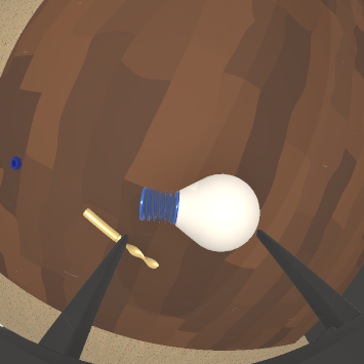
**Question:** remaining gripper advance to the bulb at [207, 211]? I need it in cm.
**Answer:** 0.9 centimetres

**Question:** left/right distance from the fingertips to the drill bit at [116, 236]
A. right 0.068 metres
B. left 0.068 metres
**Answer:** B

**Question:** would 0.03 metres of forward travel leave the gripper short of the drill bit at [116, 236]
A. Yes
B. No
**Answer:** A

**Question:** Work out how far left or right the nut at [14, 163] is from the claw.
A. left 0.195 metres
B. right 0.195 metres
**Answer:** A

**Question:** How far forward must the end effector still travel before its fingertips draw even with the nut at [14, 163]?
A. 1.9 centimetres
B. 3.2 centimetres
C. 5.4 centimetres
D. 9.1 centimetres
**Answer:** C

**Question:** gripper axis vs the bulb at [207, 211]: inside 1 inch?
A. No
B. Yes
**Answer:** B

